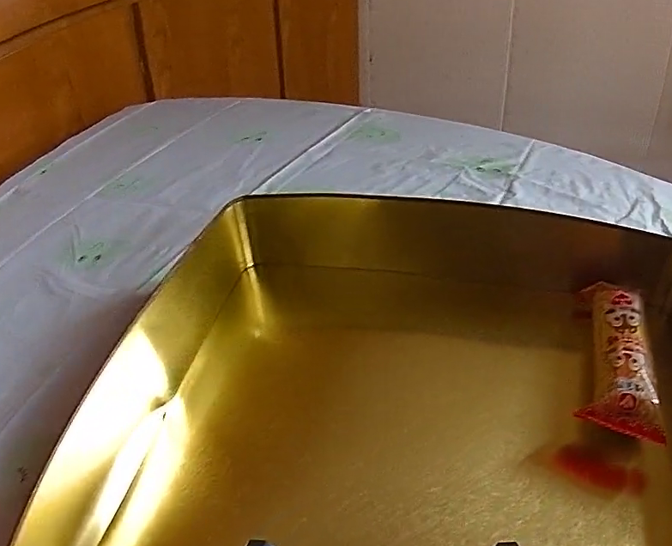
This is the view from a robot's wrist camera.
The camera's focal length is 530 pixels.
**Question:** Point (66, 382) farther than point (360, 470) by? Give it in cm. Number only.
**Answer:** 5.7

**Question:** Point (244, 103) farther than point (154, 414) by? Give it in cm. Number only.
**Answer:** 40.4

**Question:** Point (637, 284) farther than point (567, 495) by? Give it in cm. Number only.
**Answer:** 8.6

